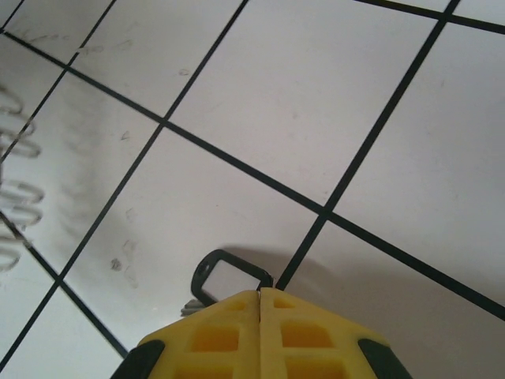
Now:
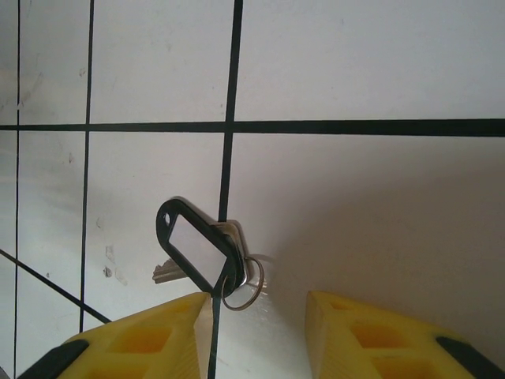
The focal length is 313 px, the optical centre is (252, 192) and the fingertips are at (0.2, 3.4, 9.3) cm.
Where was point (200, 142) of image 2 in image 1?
[290, 209]
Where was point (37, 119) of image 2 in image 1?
[100, 77]
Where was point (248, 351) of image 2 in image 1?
out of view
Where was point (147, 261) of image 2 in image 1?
[175, 281]
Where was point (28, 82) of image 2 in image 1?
[107, 40]
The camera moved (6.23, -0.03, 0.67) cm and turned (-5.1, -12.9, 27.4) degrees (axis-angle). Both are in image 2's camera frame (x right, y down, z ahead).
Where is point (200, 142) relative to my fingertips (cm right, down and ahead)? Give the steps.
In image 1: (290, 209)
Lens distortion: small
Without the rotation = (290, 209) rotated by (5.1, 12.9, -27.4) degrees = (359, 144)
Disparity in x = 359 - 200 = 159 px
Pixels from centre = 359 - 252 = 107 px
Depth = (focal length × move right - pixels from centre × move ahead) / disparity = (313 × 6.23 - 107 × 0.67) / 159 = (1949.99 - 71.69) / 159 = 1878.3 / 159 = 11.8 cm
Right of the camera = (x - centre x) × depth / focal length = (200 - 252) × 11.8 / 313 = -2.0 cm
Down from the camera = (y - centre y) × depth / focal length = (142 - 192) × 11.8 / 313 = -1.9 cm
From the fingertips = (right, down, depth) - fingertips = (-2.0, -1.9, 11.8) - (0.2, 3.4, 9.3) = (-2.2, -5.3, 2.5) cm
Would closing now pinch that exact spot? no
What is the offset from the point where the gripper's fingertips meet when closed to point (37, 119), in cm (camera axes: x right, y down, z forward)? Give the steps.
In image 1: (100, 77)
Lens distortion: small
Without the rotation = (100, 77) rotated by (5.1, 12.9, -27.4) degrees = (136, 120)
Disparity in x = 136 - 37 = 99 px
Pixels from centre = 136 - 252 = -116 px
Depth = (focal length × move right - pixels from centre × move ahead) / disparity = (313 × 6.23 - (-116) × 0.67) / 99 = (1949.99 - (-77.72)) / 99 = 2027.71 / 99 = 20.5 cm
Right of the camera ≈ -14.3 cm
Down from the camera ≈ -4.9 cm
From the fingertips = (right, down, depth) - fingertips = (-14.3, -4.9, 20.5) - (0.2, 3.4, 9.3) = (-14.5, -8.3, 11.2) cm
Would closing now pinch that exact spot? no
